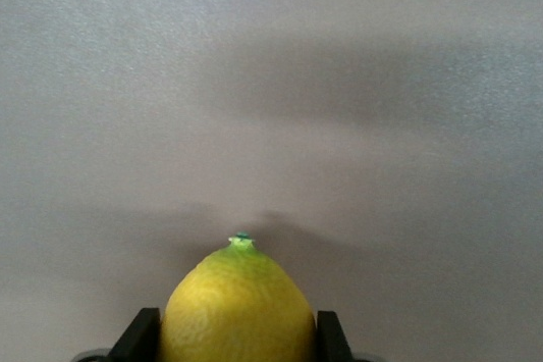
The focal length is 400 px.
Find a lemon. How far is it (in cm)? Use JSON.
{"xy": [235, 340], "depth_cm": 12.8}
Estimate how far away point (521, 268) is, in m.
0.190
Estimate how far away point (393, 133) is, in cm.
17.2
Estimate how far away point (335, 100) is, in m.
0.169
